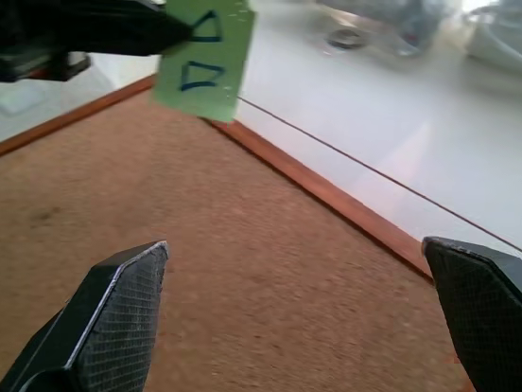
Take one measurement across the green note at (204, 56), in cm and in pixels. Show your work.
Actual span: about 4.3 cm
Edge pixels: (169, 51), (244, 62)
Span in pixels = sqrt((244 - 169)^2 + (62 - 51)^2) = 76 px
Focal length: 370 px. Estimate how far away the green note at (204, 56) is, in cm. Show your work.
Distance from the camera = focal length * actual span / span in pixels = 370 * 4.3 / 76 = 20.9 cm
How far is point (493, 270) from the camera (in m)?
0.074
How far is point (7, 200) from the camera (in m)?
0.289
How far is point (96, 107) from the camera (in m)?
0.366
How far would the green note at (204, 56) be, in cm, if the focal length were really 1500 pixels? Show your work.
Distance from the camera = focal length * actual span / span in pixels = 1500 * 4.3 / 76 = 84.9 cm
